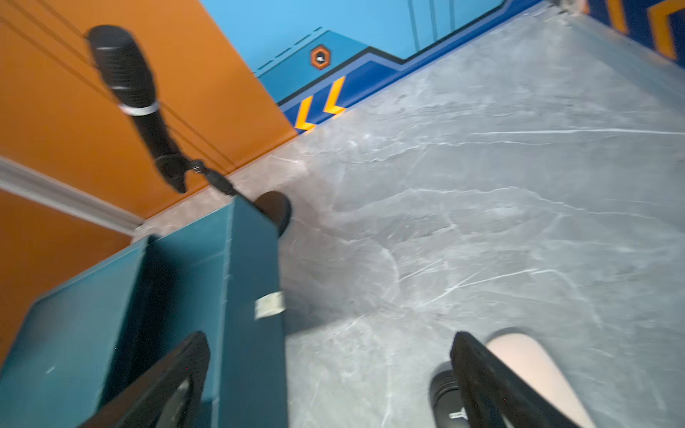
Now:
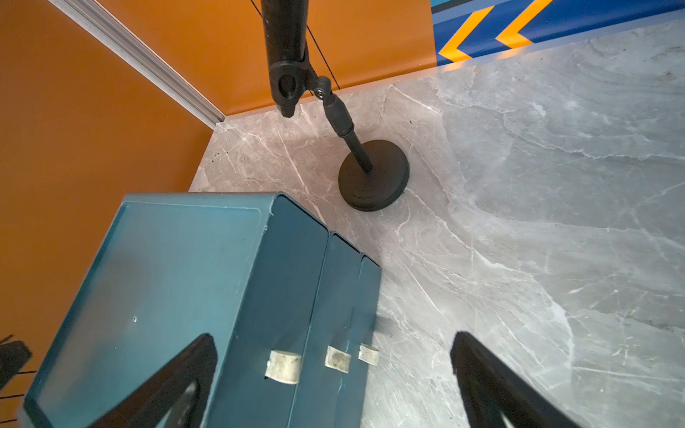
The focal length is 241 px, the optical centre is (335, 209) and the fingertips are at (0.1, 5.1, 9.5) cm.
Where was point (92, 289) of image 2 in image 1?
[11, 369]
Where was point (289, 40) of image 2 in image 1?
[158, 142]
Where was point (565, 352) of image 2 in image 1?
[393, 274]
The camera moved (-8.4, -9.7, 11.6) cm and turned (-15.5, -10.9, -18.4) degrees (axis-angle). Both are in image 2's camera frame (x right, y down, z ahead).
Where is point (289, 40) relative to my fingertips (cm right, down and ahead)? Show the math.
Match in image 1: (158, 142)
Lens distortion: small
Corrected for the turn = (158, 142) rotated by (15.5, 10.9, 18.4) degrees = (241, 27)
Parallax in x = 241 - 289 = -48 px
Pixels from centre = 241 - 335 = -94 px
Depth = (focal length · move right - pixels from centre · move ahead) / parallax = (241 · (-8.4) - (-94) · 11.6) / (-48) = (-2024.4 - (-1090.4)) / (-48) = -934 / (-48) = 19.5 cm
Right of the camera ≈ -3.7 cm
Down from the camera ≈ -12.8 cm
From the fingertips = (right, down, depth) - fingertips = (-3.7, -12.8, 19.5) - (0.1, 5.1, 9.5) = (-3.8, -17.9, 10.0) cm
Between the fingers? no
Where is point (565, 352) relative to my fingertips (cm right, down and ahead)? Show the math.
Match in image 1: (393, 274)
Lens distortion: small
Corrected for the turn = (393, 274) rotated by (15.5, 10.9, 18.4) degrees = (426, 232)
Parallax in x = 426 - 565 = -139 px
Pixels from centre = 426 - 335 = 91 px
Depth = (focal length · move right - pixels from centre · move ahead) / parallax = (241 · (-8.4) - 91 · 11.6) / (-139) = (-2024.4 - 1055.6) / (-139) = -3080 / (-139) = 22.2 cm
Right of the camera ≈ 21.3 cm
Down from the camera ≈ 12.4 cm
From the fingertips = (right, down, depth) - fingertips = (21.3, 12.4, 22.2) - (0.1, 5.1, 9.5) = (21.2, 7.3, 12.7) cm
Between the fingers? no
